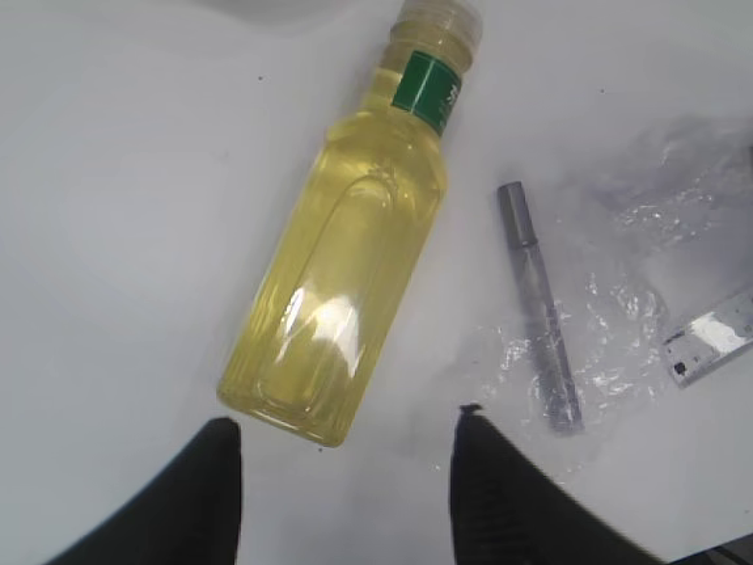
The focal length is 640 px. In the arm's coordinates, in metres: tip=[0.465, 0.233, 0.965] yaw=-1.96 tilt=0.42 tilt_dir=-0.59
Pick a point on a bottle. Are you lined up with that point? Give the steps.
Bottle: at (305, 353)
Going straight down, the gripper lands at: (309, 386)
Error right in the image ≈ -0.003 m
Error up in the image ≈ 0.014 m
Image right, in the arm's axes = (cos(yaw), sin(yaw)) = (cos(-1.96), sin(-1.96)) = (-0.379, -0.925)
Image up, in the arm's axes = (-sin(yaw), cos(yaw)) = (0.925, -0.379)
Move = error right × image right + error up × image up = -0.003 × (-0.379, -0.925) + 0.014 × (0.925, -0.379) = (0.014, -0.003) m
New position = tip + move = (0.465, 0.233) + (0.014, -0.003) = (0.479, 0.230) m
Length of the move = √(0.014² + (-0.003)²) = 0.014 m
Lined up (within 0.02 m)? 0.014 < 0.02, so yes
